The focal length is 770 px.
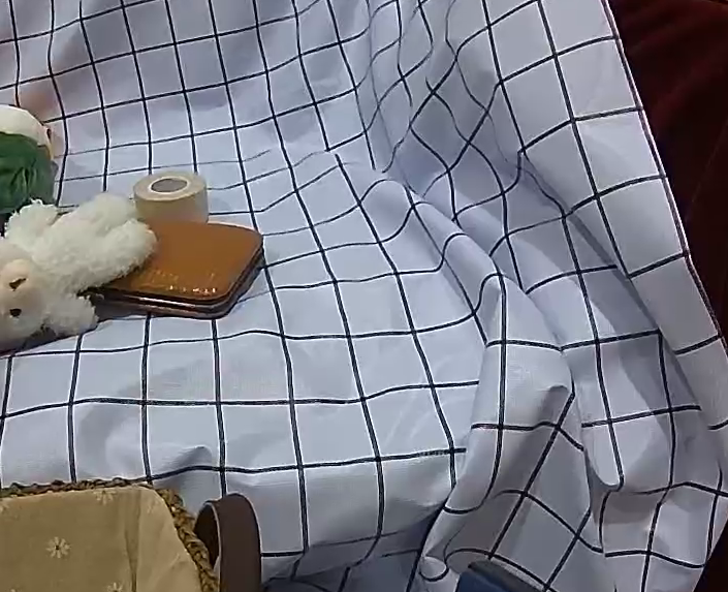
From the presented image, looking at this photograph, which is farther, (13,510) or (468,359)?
(468,359)

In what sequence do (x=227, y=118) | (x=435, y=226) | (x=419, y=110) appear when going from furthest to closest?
1. (x=227, y=118)
2. (x=419, y=110)
3. (x=435, y=226)

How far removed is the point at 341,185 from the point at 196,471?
24.1 cm

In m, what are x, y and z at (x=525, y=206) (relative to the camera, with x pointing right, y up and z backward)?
(0.093, 0.052, -0.436)

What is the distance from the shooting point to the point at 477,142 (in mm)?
459

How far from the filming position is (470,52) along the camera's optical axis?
0.43m

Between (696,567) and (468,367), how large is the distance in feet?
0.53

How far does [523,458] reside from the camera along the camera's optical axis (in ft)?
1.14

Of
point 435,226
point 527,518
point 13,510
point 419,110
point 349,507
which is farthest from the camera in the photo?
point 419,110

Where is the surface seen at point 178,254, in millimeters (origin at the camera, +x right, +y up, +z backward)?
(-104, 24, -427)

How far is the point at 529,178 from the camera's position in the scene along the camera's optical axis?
1.397 feet

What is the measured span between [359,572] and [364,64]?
0.38 meters

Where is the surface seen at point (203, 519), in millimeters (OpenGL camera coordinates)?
(-55, -79, -260)

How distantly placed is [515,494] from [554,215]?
15.2 centimetres

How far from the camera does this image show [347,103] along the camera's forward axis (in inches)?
23.05

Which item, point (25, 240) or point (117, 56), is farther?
point (117, 56)

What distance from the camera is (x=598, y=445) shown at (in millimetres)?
357

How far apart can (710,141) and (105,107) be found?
18.26 inches

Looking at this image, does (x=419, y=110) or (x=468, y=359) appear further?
(x=419, y=110)

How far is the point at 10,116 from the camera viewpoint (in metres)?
0.48

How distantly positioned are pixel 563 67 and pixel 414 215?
124mm

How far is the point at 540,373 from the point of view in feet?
1.14

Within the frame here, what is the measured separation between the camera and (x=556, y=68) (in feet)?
1.24
